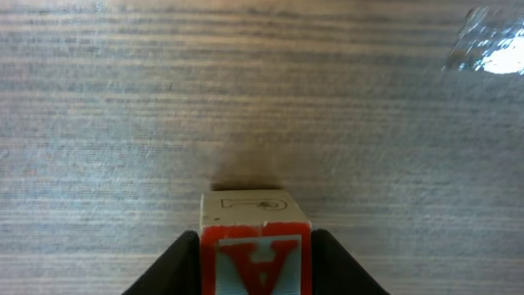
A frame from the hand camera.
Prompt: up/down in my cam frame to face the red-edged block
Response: up

